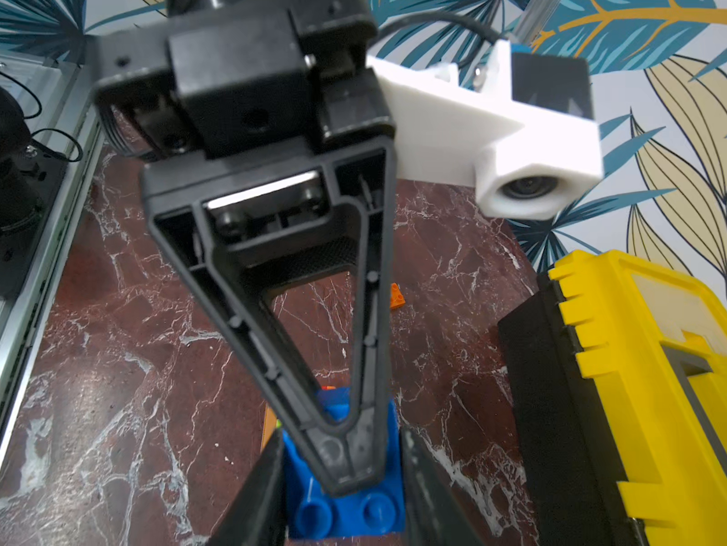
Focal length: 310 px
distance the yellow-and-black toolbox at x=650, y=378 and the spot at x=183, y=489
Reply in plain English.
I get 412 millimetres.
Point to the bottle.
I'd need a view that shows the bottle, and this one doesn't.
